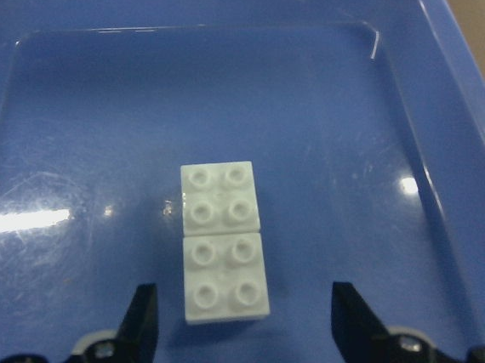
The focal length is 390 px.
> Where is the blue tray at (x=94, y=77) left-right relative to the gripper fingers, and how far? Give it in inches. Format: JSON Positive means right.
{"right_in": -3.1}
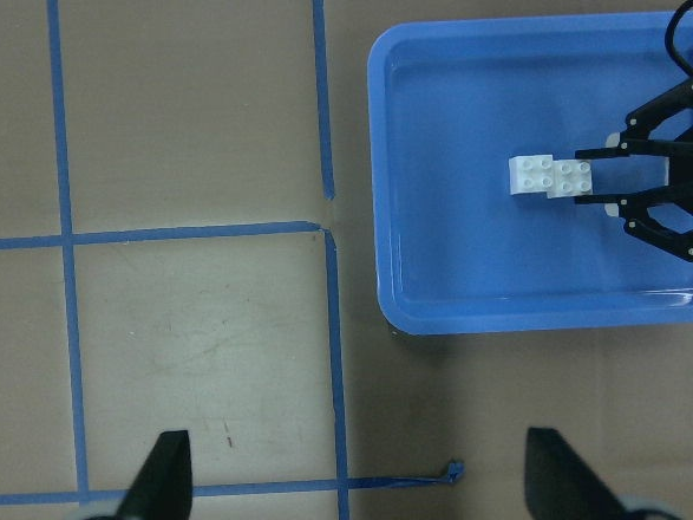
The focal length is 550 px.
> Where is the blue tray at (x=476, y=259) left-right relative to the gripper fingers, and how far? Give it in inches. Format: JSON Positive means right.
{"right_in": 5.2}
